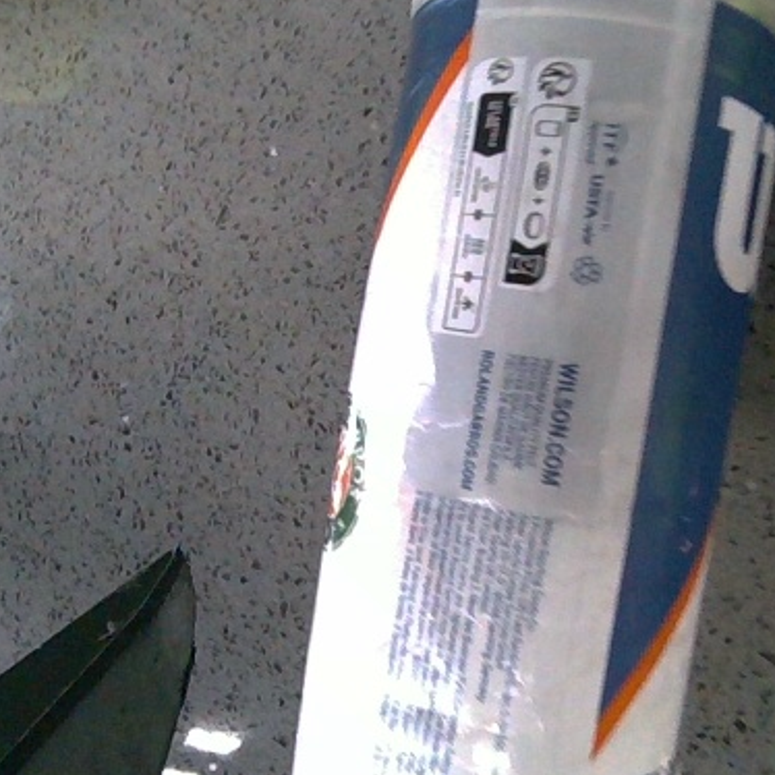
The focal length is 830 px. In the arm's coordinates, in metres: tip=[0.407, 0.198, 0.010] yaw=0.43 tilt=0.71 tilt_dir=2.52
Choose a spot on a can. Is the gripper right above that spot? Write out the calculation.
Can: at (527, 481)
Spot straight below the gripper: (586, 551)
Gap right in the image ≈ -0.009 m
Gap up in the image ≈ 0.011 m
Image right, in the arm's axes = (cos(yaw), sin(yaw)) = (cos(0.43), sin(0.43)) = (0.909, 0.417)
Image up, in the arm's axes = (-sin(yaw), cos(yaw)) = (-0.417, 0.909)
Move = gap right × image right + gap up × image up = -0.009 × (0.909, 0.417) + 0.011 × (-0.417, 0.909) = (-0.013, 0.006) m
Target = tip + move = (0.407, 0.198) + (-0.013, 0.006) = (0.394, 0.204) m
Length of the move = √((-0.013)² + 0.006²) = 0.014 m
Lined up (within 0.02 m)? 0.014 < 0.02, so yes
